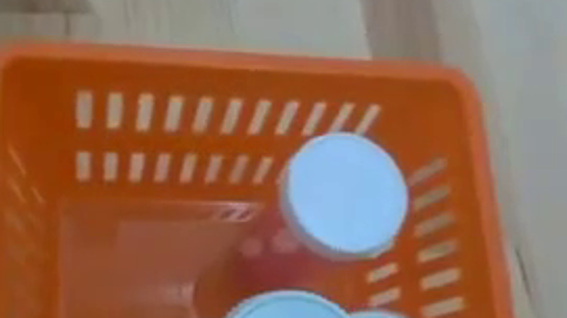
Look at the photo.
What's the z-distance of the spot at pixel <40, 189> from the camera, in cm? 16.8 cm from the camera.
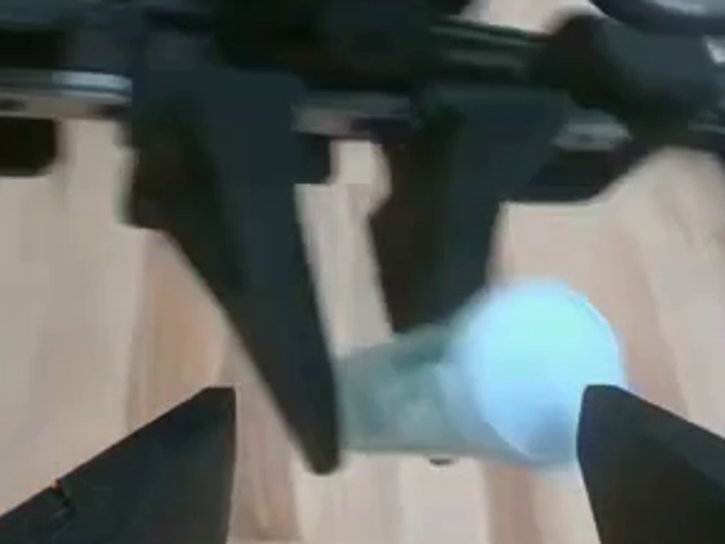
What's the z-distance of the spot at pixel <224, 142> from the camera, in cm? 15.3 cm from the camera.
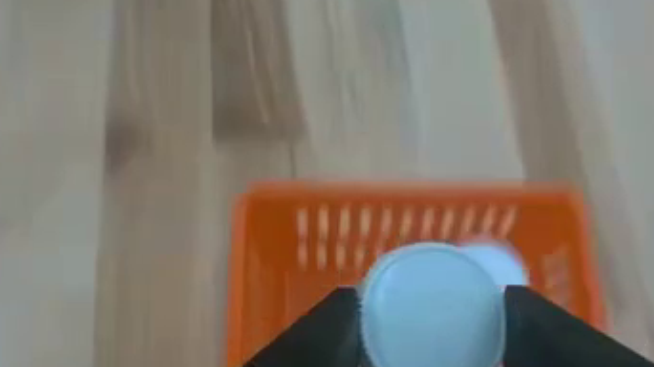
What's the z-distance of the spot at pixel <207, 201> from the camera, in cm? 25.4 cm from the camera.
